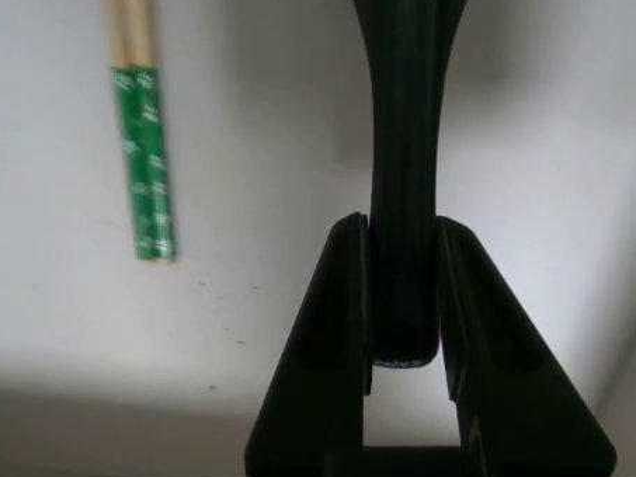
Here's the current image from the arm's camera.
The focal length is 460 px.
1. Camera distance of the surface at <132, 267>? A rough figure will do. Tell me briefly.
It's about 20cm away.
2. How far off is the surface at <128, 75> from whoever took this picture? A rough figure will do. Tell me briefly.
Estimated at 16cm.
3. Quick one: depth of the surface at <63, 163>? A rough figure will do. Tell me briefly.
That's 19cm.
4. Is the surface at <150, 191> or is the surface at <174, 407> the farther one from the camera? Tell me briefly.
It would be the surface at <174, 407>.
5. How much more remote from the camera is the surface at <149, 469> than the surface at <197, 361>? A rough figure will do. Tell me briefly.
By about 4cm.
